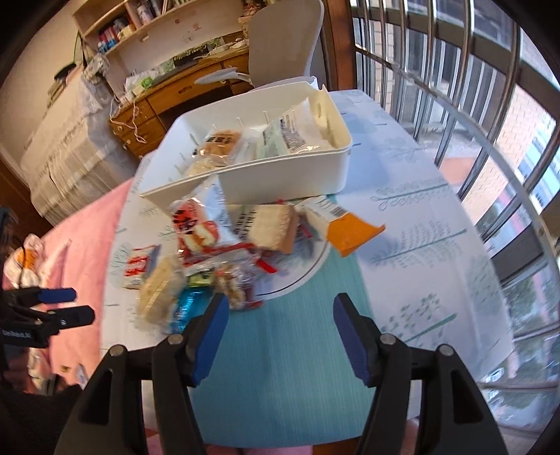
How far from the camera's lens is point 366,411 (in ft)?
0.522

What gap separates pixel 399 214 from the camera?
0.850 ft

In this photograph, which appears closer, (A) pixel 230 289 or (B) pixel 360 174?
(A) pixel 230 289

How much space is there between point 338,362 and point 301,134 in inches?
11.63

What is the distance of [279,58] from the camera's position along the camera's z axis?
0.646 m

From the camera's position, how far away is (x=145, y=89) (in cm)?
89.2

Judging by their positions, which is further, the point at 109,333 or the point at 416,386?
the point at 109,333

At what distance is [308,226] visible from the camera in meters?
0.269

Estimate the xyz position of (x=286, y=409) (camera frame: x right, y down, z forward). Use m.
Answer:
(0.007, 0.182, 0.179)

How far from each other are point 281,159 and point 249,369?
0.780ft

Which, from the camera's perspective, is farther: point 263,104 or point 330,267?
point 263,104

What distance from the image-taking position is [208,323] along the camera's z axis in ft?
0.284

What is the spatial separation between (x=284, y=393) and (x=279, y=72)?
3.348ft

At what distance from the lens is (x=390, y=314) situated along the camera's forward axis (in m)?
0.205

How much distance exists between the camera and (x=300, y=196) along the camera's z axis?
0.287 meters

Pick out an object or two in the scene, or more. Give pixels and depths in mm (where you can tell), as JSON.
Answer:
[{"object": "grey chair", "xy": [284, 38]}, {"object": "blue mat", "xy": [280, 367], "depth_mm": 205}, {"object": "white plate", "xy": [308, 272], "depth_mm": 251}, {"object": "wooden desk", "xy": [175, 95], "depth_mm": 906}]

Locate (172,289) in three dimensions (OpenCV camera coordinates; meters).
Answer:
(-0.135, 0.060, 0.240)

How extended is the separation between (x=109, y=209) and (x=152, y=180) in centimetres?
58.6
